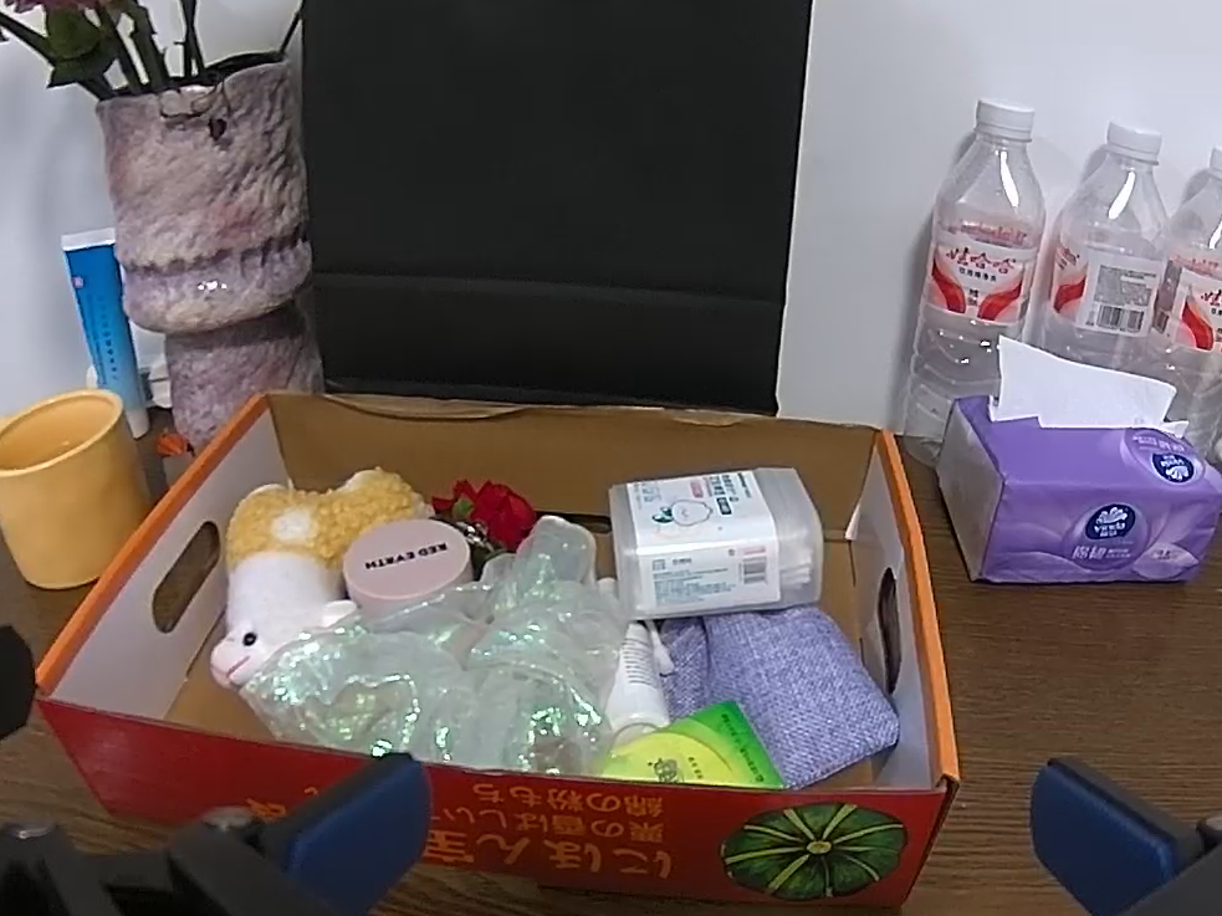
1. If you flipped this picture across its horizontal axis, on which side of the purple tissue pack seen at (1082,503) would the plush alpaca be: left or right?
left
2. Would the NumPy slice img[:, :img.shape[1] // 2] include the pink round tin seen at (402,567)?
yes
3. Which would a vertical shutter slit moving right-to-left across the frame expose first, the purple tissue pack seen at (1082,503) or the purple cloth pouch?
the purple tissue pack
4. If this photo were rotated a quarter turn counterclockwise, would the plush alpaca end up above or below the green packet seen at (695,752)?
below
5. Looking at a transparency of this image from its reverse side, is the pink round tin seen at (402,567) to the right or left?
right
